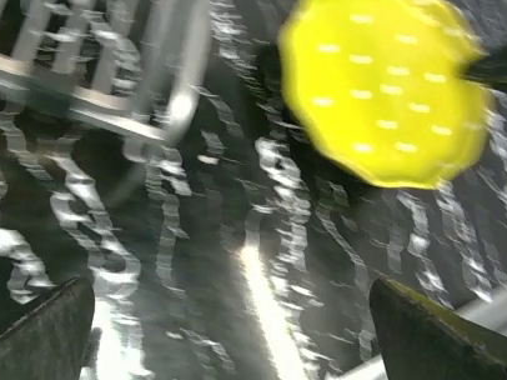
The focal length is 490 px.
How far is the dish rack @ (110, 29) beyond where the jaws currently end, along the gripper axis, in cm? Still 25.8 cm.
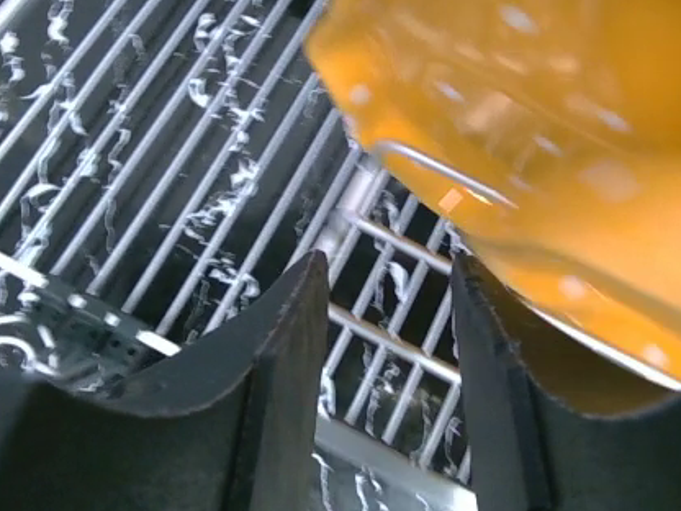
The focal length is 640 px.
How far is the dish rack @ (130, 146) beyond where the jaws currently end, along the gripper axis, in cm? Still 22.3 cm.
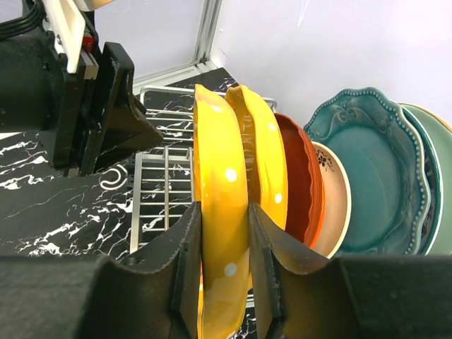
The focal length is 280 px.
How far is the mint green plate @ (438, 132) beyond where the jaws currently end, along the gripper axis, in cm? Still 9.9 cm.
